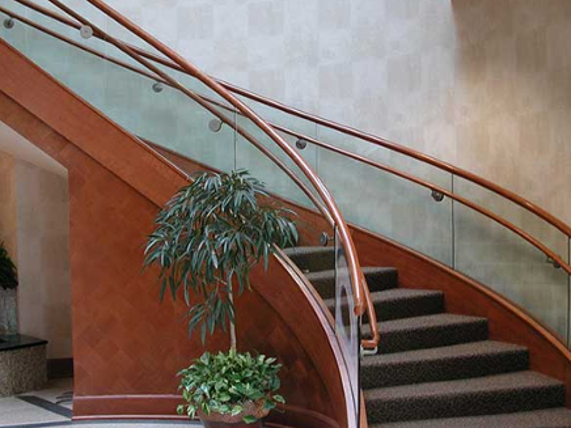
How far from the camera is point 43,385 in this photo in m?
8.56

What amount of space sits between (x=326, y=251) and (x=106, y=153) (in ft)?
6.42

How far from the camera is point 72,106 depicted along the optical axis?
6.98m

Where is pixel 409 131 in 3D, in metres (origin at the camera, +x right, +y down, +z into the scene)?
(1.05, -0.70, 7.94)

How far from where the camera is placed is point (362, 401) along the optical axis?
571 centimetres

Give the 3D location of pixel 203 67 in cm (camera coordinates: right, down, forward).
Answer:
(-76, -136, 866)

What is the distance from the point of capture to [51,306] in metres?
9.19

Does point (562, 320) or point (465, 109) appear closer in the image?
point (562, 320)

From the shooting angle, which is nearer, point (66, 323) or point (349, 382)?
point (349, 382)

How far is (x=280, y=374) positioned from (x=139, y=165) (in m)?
1.87

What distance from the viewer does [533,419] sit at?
5.95 m

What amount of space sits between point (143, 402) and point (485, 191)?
3.05 meters

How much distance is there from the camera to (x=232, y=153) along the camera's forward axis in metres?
6.81

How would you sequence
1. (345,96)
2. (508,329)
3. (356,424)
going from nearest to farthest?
(356,424)
(508,329)
(345,96)

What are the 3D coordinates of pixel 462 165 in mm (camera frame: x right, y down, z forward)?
(1439, -393, 7554)

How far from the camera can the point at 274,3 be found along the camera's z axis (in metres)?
8.58

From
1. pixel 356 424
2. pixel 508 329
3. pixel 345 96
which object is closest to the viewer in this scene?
pixel 356 424

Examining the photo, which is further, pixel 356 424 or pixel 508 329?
pixel 508 329

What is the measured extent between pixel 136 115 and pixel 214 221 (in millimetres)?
1330

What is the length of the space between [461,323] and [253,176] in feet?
6.13

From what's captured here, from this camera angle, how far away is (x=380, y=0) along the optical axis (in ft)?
26.8

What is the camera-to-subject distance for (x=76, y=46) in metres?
7.00

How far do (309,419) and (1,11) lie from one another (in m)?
3.72
